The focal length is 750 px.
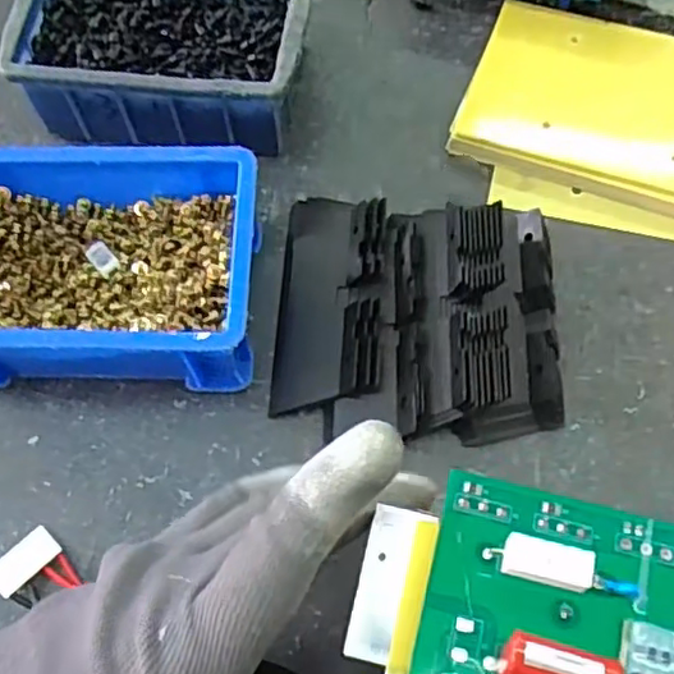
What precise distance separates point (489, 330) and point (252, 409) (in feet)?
0.365

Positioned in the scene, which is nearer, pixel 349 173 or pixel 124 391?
pixel 124 391

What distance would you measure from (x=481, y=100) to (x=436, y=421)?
18.3 cm

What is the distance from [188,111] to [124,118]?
0.118 ft

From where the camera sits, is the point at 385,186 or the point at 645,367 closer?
the point at 645,367

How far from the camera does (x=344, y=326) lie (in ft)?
1.127

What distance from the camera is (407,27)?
1.476 ft

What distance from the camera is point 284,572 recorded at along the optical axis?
19.3 cm

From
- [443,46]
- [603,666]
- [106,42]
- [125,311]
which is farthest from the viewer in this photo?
[443,46]

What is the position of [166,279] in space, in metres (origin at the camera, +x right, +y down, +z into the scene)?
(-0.077, -0.026, 0.337)

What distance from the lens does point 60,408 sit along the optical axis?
344mm

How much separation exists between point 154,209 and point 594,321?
21.5cm

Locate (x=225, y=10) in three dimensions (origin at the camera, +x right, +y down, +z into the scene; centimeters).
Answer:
(-6.0, -17.4, 40.7)

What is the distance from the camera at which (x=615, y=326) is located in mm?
361

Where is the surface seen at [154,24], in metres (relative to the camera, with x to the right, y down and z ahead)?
(-0.097, -0.166, 0.404)

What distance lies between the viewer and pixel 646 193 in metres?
0.386

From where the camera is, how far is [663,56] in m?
0.419

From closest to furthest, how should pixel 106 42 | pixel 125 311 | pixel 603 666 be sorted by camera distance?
pixel 603 666 → pixel 125 311 → pixel 106 42

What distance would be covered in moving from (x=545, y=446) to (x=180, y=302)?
0.173m

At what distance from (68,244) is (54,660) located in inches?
8.40

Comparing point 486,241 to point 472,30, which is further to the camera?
point 472,30

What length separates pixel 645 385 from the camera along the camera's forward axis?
13.67 inches

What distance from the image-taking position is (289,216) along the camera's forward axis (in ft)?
1.265
